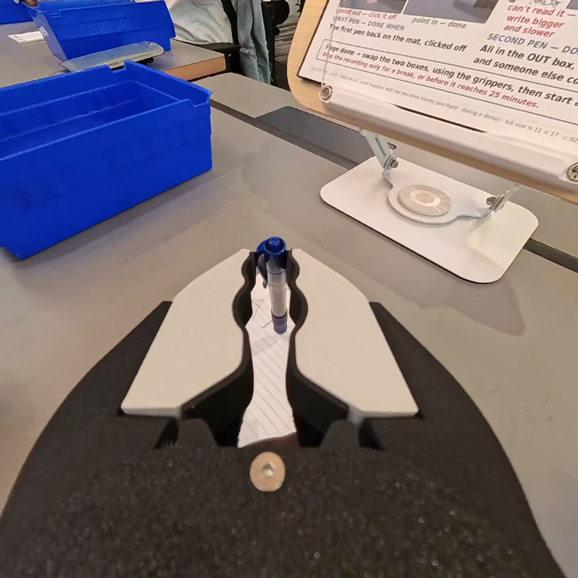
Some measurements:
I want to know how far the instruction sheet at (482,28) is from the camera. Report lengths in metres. 0.197m
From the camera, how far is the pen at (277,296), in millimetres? 158mm
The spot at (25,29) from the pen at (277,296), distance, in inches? 59.7in
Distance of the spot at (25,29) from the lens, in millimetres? 906mm
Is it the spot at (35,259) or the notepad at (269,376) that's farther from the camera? the spot at (35,259)
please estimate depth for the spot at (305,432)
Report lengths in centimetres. 20.3cm
